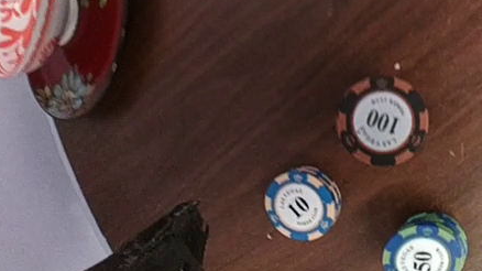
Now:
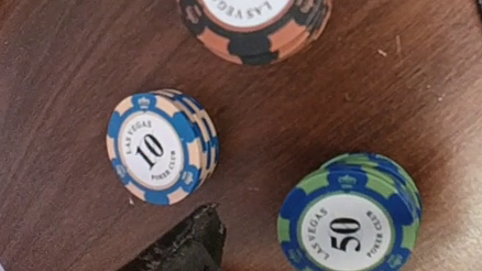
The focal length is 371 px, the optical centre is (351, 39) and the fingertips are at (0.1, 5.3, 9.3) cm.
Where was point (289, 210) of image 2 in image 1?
[392, 246]
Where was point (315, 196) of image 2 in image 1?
[407, 239]
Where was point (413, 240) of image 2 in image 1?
[461, 267]
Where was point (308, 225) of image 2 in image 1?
[401, 255]
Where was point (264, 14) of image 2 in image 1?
[392, 145]
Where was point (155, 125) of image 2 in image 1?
[305, 192]
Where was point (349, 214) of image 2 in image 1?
[426, 249]
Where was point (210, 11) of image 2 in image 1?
[361, 140]
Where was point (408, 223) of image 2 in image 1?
[459, 256]
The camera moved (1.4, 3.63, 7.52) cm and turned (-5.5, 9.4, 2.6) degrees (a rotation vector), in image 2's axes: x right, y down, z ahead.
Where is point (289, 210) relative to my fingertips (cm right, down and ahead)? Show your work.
Same point in image 1: (392, 246)
Lens distortion: too large to triangulate
Estimated depth ≈ 9.7 cm
Right of the camera ≈ -1.7 cm
Down from the camera ≈ 4.9 cm
From the fingertips = (right, down, depth) − fingertips = (-1.7, 4.9, 9.7) − (0.1, 5.3, 9.3) = (-1.8, -0.4, 0.4) cm
Would the fingertips close on that exact spot? maybe
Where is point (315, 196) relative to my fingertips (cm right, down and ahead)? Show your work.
Same point in image 1: (407, 239)
Lens distortion: too large to triangulate
Estimated depth ≈ 9.6 cm
Right of the camera ≈ -1.0 cm
Down from the camera ≈ 4.3 cm
From the fingertips = (right, down, depth) − fingertips = (-1.0, 4.3, 9.6) − (0.1, 5.3, 9.3) = (-1.1, -1.0, 0.3) cm
Would the fingertips close on that exact spot? maybe
